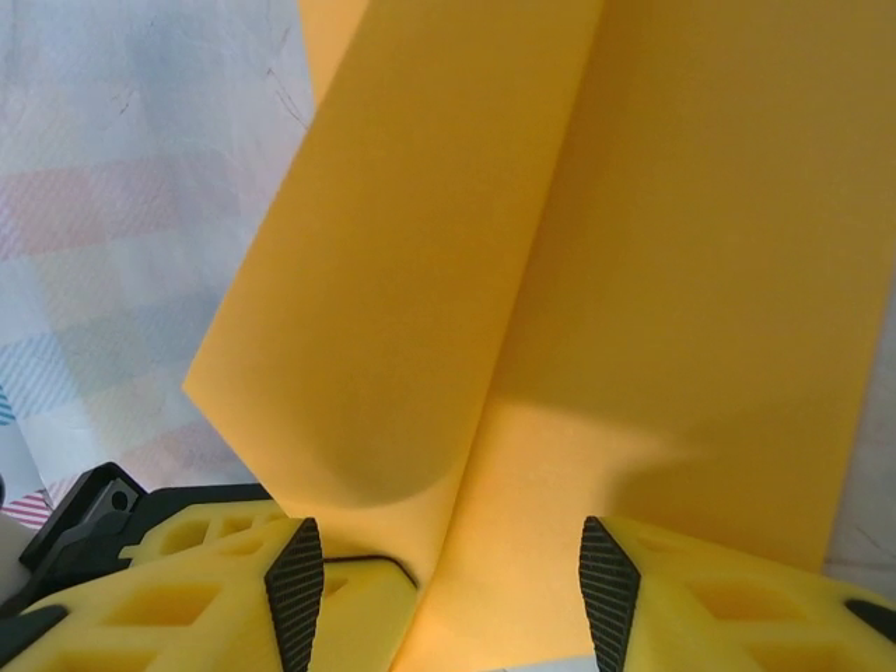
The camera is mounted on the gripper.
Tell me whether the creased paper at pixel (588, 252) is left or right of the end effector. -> right
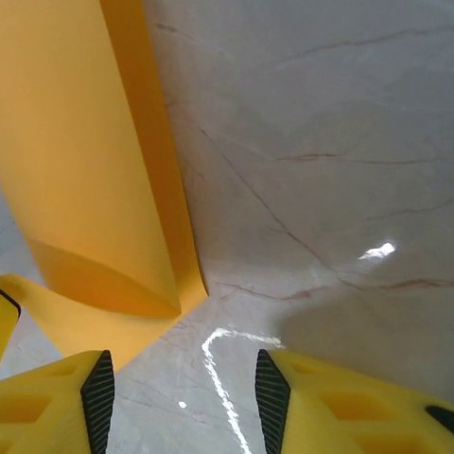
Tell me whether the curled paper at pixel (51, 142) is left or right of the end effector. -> left
